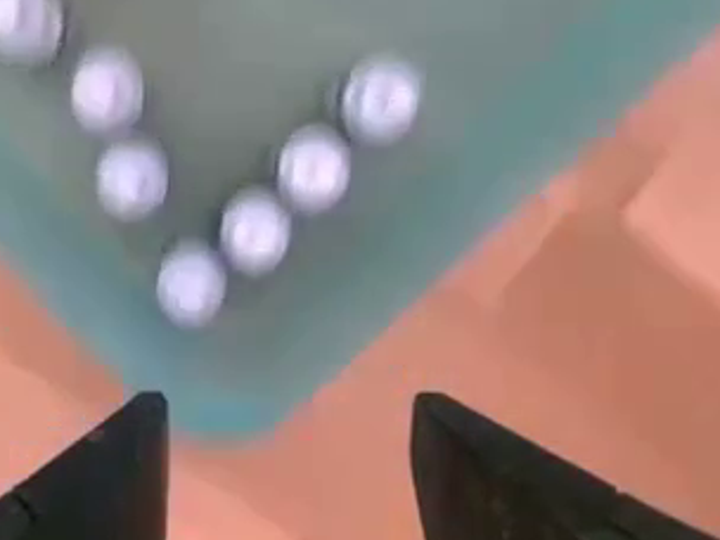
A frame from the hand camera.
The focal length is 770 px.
- Tell me how far into the scene the green tray located at [238, 394] sits, measured from the camera.
- approx. 0.236 m
- The surface at [226, 131] — depth?
- approx. 0.221 m
- What distance separates the green tray located at [238, 394] from the surface at [65, 190]?
- approx. 0.080 m
- What's the distance from my viewpoint to the surface at [368, 455]?
- approx. 0.249 m
- Find the distance between the surface at [65, 190] and the camera.
- approx. 0.215 m
- If you stretched a string from the surface at [226, 131] straight to the surface at [669, 17], how long would it be?
- approx. 0.131 m
- Tell me the distance between the surface at [704, 394] and the surface at [368, 455].
- approx. 0.111 m
